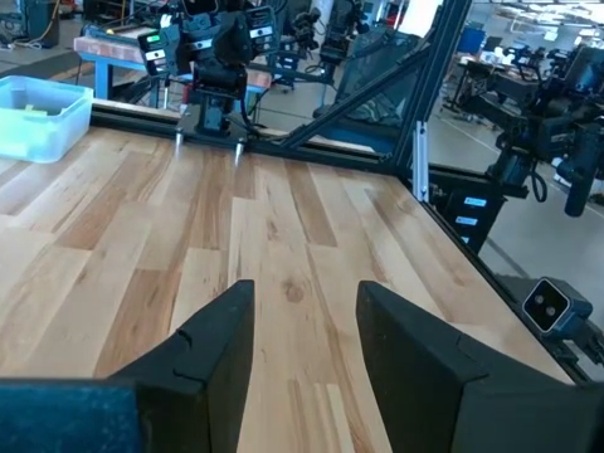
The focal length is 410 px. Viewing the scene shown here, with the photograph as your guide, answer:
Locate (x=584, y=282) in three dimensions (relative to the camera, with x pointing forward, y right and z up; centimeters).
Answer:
(263.0, 175.5, -34.9)

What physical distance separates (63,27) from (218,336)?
6.53 m

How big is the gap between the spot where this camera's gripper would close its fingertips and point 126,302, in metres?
0.27

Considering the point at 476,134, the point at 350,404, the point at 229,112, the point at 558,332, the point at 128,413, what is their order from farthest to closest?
1. the point at 476,134
2. the point at 229,112
3. the point at 558,332
4. the point at 350,404
5. the point at 128,413

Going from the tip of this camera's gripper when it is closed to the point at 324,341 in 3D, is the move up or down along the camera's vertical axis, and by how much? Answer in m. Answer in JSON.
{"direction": "down", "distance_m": 0.077}

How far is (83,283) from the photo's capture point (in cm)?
33.7

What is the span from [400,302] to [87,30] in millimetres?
1989

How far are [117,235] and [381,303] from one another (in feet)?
1.26

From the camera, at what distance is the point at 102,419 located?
34 mm

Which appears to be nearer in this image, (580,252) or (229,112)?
(229,112)

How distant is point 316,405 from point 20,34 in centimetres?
610.2

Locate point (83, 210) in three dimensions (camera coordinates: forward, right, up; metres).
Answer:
(0.439, -0.244, 0.018)

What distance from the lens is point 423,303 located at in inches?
17.04

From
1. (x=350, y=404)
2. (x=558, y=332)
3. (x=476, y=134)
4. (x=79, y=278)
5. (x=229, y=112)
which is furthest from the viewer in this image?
(x=476, y=134)

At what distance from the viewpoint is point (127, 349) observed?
0.29m

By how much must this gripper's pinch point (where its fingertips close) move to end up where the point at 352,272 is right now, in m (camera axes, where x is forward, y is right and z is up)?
(0.347, 0.053, -0.031)

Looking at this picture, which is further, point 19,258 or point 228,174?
point 228,174

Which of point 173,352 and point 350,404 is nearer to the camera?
point 173,352

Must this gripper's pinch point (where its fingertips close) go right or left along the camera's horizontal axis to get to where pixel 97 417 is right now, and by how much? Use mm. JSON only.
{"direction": "left", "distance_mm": 21}

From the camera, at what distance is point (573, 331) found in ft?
1.31

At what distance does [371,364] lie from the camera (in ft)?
0.32

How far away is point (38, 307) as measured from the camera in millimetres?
301

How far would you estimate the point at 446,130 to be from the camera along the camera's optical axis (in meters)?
4.15

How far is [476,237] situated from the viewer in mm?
878

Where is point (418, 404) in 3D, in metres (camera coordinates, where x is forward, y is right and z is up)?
(0.075, 0.021, -0.032)

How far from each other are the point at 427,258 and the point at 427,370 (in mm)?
475

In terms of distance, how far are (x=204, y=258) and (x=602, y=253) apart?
140.02 inches
